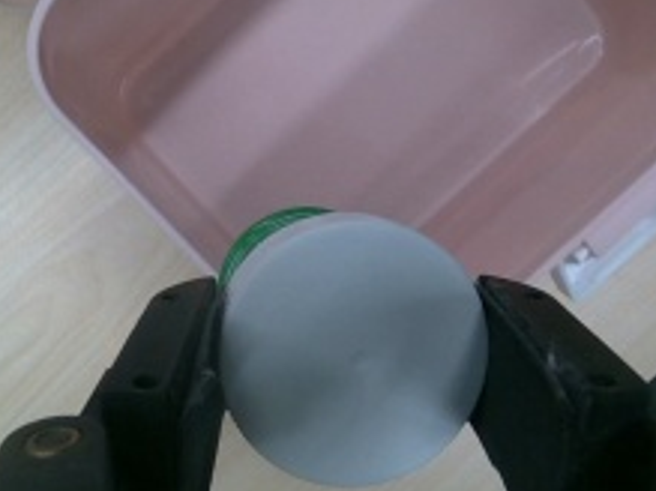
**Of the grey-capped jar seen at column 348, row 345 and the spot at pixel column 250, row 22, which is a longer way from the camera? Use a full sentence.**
Measured from the camera, the farther of the grey-capped jar seen at column 348, row 345 and the spot at pixel column 250, row 22 is the spot at pixel column 250, row 22.

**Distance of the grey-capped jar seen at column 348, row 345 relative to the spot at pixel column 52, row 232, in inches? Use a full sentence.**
The distance of the spot at pixel column 52, row 232 from the grey-capped jar seen at column 348, row 345 is about 9.7 inches.

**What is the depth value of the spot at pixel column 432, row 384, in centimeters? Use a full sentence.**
The depth of the spot at pixel column 432, row 384 is 9.6 centimeters.

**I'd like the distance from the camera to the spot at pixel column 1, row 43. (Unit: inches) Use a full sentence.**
From the viewpoint of this photo, the spot at pixel column 1, row 43 is 11.3 inches away.

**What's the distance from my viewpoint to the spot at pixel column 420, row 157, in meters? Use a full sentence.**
Measured from the camera, the spot at pixel column 420, row 157 is 0.324 meters away.

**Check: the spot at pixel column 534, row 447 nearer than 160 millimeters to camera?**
Yes

